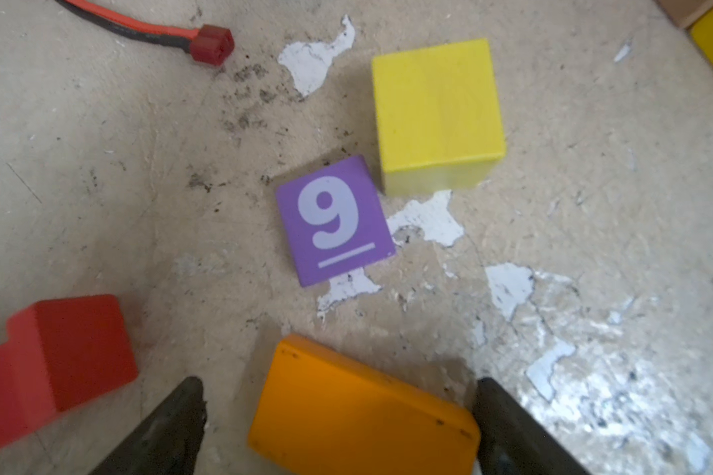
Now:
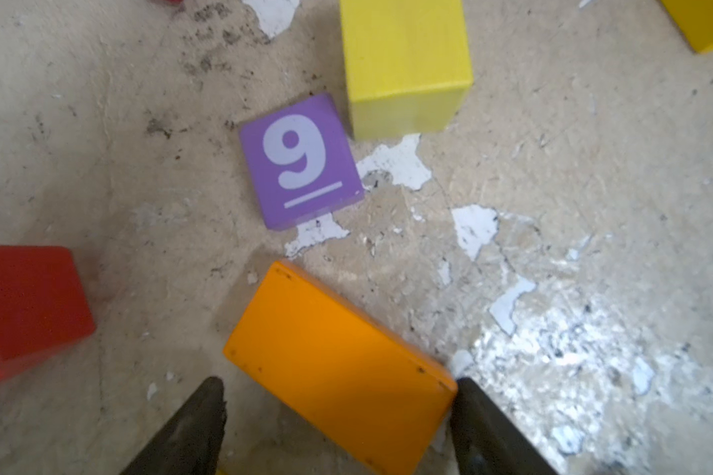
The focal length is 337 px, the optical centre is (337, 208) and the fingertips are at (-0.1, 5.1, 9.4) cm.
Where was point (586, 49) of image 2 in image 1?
[623, 103]
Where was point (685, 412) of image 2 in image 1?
out of view
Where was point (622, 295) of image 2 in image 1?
[671, 363]
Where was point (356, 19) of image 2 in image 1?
[389, 94]
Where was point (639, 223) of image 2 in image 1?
[688, 285]
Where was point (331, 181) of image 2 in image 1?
[363, 242]
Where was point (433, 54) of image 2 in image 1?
[466, 127]
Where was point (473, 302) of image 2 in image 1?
[509, 364]
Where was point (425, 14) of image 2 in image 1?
[458, 87]
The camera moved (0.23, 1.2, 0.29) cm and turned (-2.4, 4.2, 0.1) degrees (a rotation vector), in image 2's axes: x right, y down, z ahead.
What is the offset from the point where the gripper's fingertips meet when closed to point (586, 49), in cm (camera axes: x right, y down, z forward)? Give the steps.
Same point in image 1: (623, 103)
Lens distortion: small
Without the rotation = (623, 103) rotated by (2.4, -4.2, -0.1) degrees = (586, 93)
Disparity in y = 93 - 49 = 44 px
Pixels from centre = 93 - 208 = -115 px
Depth = (focal length × move down - pixels from centre × move ahead) / disparity = (337 × 1.2 - (-115) × 0.29) / 44 = (404.4 - (-33.35)) / 44 = 437.75 / 44 = 9.9 cm
Right of the camera ≈ 7.4 cm
Down from the camera ≈ -4.4 cm
Offset = (right, down, depth) - fingertips = (7.4, -4.4, 9.9) - (-0.1, 5.1, 9.4) = (7.5, -9.5, 0.5) cm
Between the fingers? no
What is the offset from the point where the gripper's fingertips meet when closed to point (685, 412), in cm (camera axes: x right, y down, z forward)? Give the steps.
Same point in image 1: out of view, so can't triangulate
Depth ≈ 9.3 cm
Right of the camera ≈ 9.6 cm
Down from the camera ≈ 5.3 cm
Offset = (right, down, depth) - fingertips = (9.6, 5.3, 9.3) - (-0.1, 5.1, 9.4) = (9.7, 0.2, -0.1) cm
Between the fingers? no
